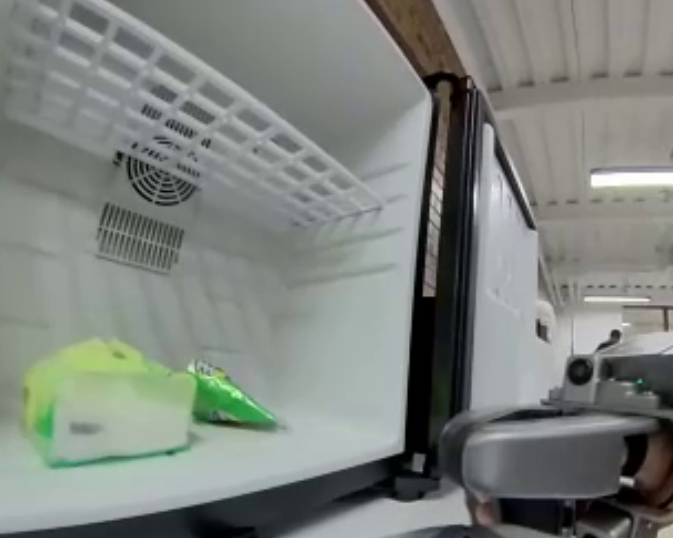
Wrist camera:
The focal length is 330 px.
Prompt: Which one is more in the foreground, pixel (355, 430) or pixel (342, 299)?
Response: pixel (355, 430)

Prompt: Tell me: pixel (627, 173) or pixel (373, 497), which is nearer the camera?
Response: pixel (373, 497)

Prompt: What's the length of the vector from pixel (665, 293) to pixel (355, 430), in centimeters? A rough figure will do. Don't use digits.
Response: four hundred sixty-one centimetres

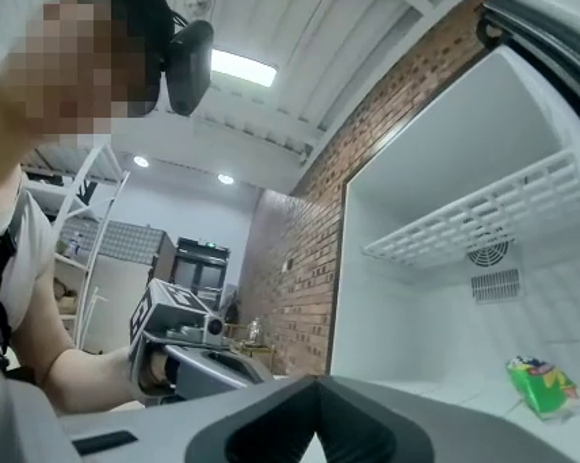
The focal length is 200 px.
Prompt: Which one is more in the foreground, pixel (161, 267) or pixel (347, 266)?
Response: pixel (347, 266)

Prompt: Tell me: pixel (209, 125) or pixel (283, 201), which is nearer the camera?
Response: pixel (209, 125)

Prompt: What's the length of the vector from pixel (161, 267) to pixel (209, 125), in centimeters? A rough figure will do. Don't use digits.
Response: one hundred ninety-three centimetres

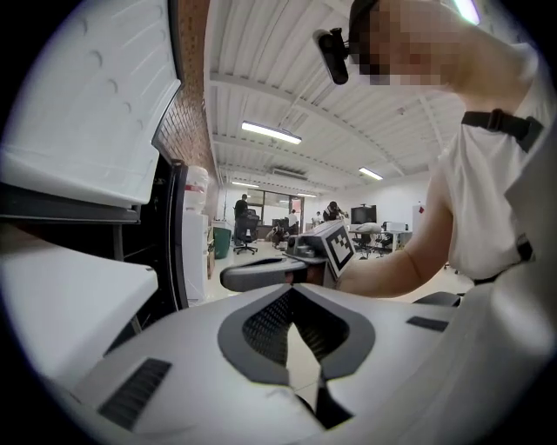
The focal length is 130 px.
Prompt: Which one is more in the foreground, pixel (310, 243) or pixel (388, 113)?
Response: pixel (310, 243)

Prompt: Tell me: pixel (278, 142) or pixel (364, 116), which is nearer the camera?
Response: pixel (364, 116)

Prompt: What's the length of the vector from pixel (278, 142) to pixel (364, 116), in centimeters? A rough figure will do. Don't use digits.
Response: two hundred five centimetres

